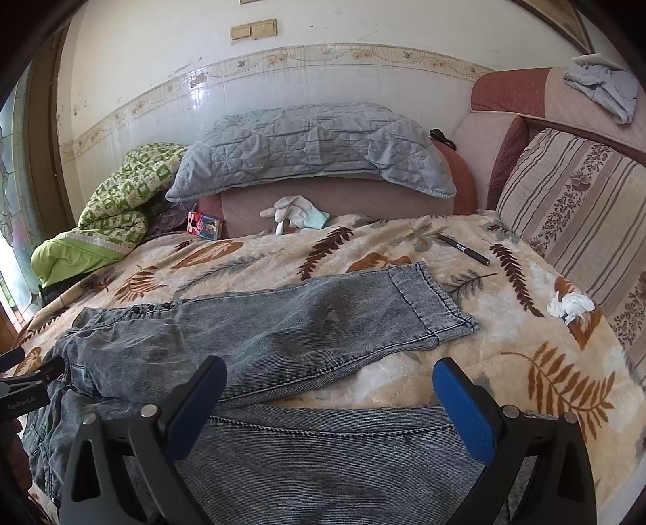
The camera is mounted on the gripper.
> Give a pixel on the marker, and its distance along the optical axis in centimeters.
(464, 249), 41.9 cm
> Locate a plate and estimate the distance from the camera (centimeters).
I can't tell, because I don't see any plate.
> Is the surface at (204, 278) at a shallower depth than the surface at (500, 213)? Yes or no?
yes
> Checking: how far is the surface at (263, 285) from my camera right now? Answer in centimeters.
38.7 cm
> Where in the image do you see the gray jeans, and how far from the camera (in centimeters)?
(323, 456), 15.7 cm
